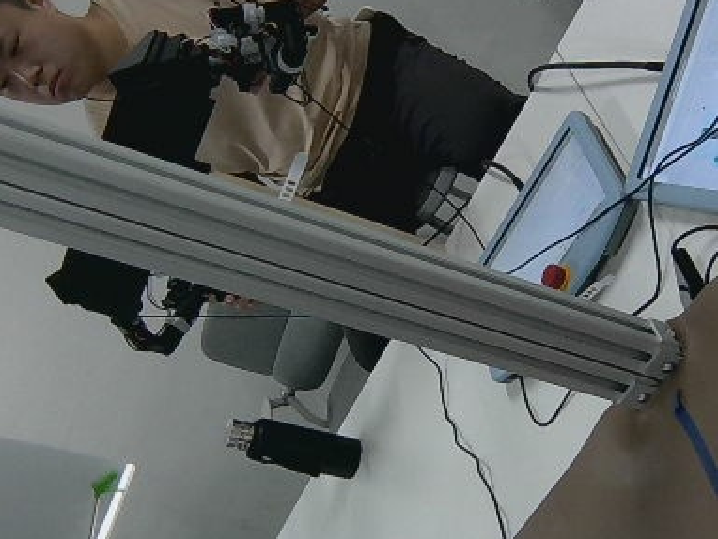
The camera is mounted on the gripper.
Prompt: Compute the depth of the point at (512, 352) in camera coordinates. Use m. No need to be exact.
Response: Approx. 0.60 m

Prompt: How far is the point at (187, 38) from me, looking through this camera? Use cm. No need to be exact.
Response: Approx. 119 cm

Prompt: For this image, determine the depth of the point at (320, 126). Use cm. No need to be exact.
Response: Approx. 165 cm

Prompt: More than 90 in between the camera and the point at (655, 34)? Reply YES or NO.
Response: NO

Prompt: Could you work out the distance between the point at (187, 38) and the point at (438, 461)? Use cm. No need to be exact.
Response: Approx. 67 cm

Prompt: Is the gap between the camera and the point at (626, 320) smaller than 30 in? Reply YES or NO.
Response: YES

